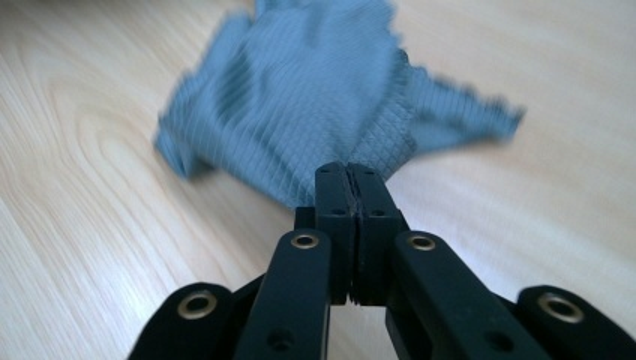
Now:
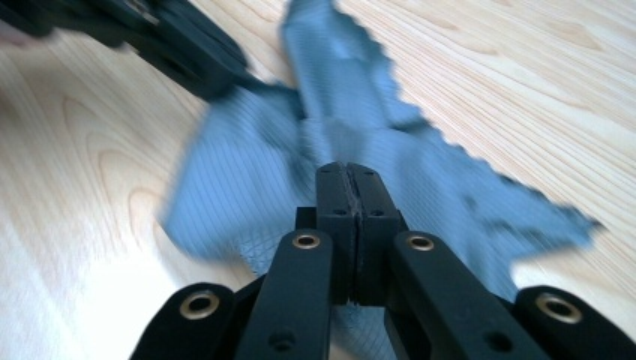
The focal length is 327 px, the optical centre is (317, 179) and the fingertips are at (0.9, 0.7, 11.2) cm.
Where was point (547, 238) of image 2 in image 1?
[471, 130]
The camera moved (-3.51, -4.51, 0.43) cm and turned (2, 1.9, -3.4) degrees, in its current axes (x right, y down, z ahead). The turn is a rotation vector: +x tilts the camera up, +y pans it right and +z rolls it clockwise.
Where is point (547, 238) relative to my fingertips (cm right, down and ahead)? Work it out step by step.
In image 1: (471, 130)
Lens distortion: small
Corrected for the turn = (471, 130) rotated by (-2, -1.9, 3.4) degrees = (460, 151)
Shift in x = 460 - 547 = -87 px
Pixels from centre = 460 - 317 = 143 px
Depth = (focal length × move right - pixels from centre × move ahead) / shift = (327 × (-3.51) - 143 × 0.43) / (-87) = (-1147.77 - 61.49) / (-87) = -1209.26 / (-87) = 13.9 cm
Right of the camera = (x - centre x) × depth / focal length = (547 - 317) × 13.9 / 327 = 9.8 cm
Down from the camera = (y - centre y) × depth / focal length = (238 - 179) × 13.9 / 327 = 2.5 cm
From the fingertips = (right, down, depth) - fingertips = (9.8, 2.5, 13.9) - (0.9, 0.7, 11.2) = (8.9, 1.8, 2.7) cm
Would closing now pinch that exact spot? no
